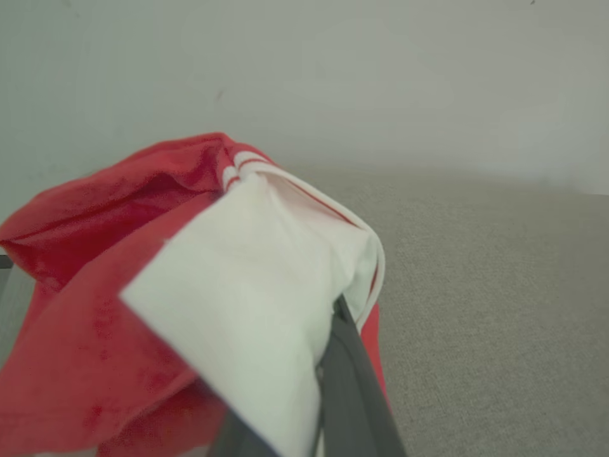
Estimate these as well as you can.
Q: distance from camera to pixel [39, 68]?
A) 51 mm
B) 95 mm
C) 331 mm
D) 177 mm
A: C
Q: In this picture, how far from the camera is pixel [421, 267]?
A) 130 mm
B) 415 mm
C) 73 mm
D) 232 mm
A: D
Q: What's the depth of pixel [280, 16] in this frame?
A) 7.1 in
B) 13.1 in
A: B
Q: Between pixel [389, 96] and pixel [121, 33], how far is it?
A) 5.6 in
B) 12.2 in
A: B
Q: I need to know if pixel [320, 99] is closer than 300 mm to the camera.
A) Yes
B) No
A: B
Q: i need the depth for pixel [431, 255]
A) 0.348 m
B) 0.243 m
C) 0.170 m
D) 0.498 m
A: B
